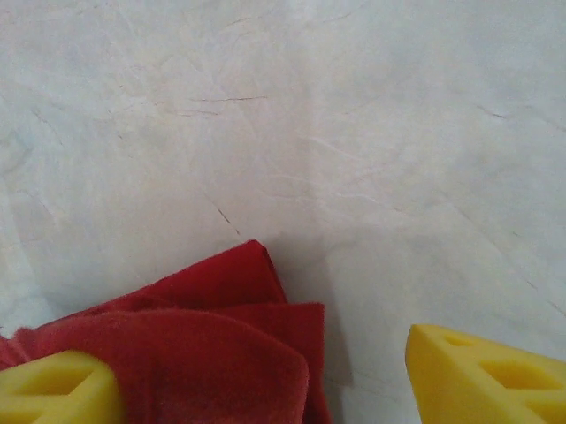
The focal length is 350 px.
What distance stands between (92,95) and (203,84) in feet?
0.306

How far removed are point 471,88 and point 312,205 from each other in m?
0.074

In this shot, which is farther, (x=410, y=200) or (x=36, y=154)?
(x=36, y=154)

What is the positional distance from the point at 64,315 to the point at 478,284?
10.74 inches

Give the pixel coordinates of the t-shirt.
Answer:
[203,344]

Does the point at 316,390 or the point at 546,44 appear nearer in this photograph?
the point at 546,44

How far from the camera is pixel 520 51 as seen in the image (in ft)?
0.368

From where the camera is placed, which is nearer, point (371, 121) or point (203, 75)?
point (371, 121)

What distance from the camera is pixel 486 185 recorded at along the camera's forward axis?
12.0cm

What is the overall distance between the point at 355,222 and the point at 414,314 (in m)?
0.042

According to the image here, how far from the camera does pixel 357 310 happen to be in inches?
5.75

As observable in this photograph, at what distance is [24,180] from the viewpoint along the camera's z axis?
27.1 centimetres

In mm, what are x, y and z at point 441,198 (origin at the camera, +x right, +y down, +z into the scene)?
(60, -6, 127)

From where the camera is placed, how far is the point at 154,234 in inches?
7.99

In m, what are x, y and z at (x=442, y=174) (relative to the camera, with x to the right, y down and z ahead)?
(0.060, -0.014, 0.126)

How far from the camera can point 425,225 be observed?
0.131m

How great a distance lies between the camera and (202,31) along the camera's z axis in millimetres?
175

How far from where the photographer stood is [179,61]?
18.3 cm
